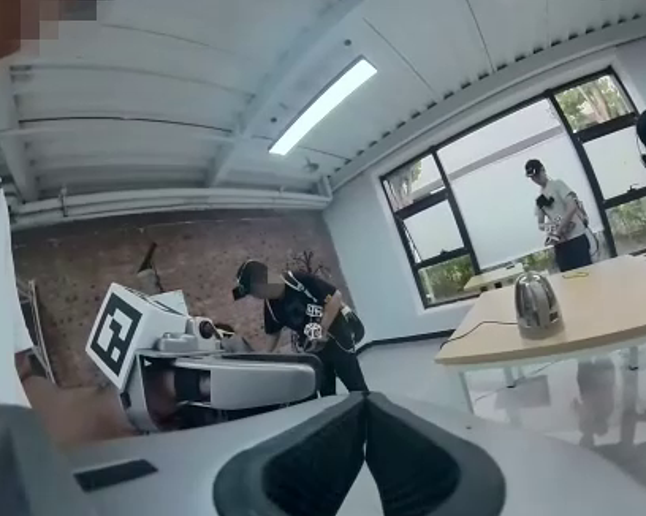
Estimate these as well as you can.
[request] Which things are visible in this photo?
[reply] The photo shows two people wearing caps, a metal kettle on a wooden-topped table, large windows, a ceiling light, a brick wall, a white object bearing a black square marker, and the dark jaws of a gripper.
[request] I'd like the distance from the camera to the spot at pixel (564, 390).
[reply] 0.92 m.
[request] Determine whether the spot at pixel (209, 162) is located at a distance greater than 1 m from the camera. Answer yes or no.
[reply] Yes.
[request] Find the depth of the kettle @ (535, 303).
[reply] 0.54 m.
[request] Distance of the spot at pixel (303, 185) from the lens?
[reply] 3.78 m.
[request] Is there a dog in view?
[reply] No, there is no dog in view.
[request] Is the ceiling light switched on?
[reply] Yes, the ceiling light is switched on.
